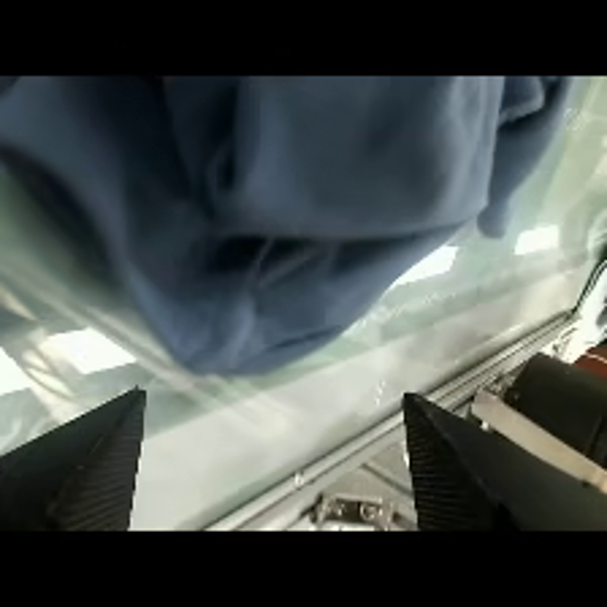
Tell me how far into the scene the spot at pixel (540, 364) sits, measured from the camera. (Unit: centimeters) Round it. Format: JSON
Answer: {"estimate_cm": 56}
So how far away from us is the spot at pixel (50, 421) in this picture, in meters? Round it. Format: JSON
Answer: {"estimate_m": 0.19}
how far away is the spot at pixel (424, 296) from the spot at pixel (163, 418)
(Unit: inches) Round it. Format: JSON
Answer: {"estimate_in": 8}
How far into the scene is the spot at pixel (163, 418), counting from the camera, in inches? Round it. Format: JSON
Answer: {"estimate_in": 9}
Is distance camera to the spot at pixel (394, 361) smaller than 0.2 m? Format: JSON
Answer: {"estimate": false}
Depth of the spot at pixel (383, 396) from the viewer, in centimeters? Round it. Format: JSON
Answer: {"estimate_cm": 39}
